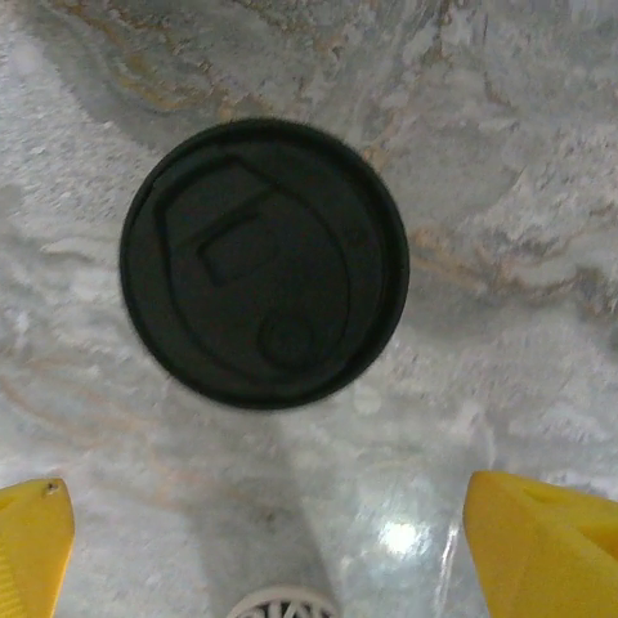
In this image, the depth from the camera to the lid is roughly 14 cm.
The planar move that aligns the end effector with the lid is 0 cm to the left and 2 cm up.
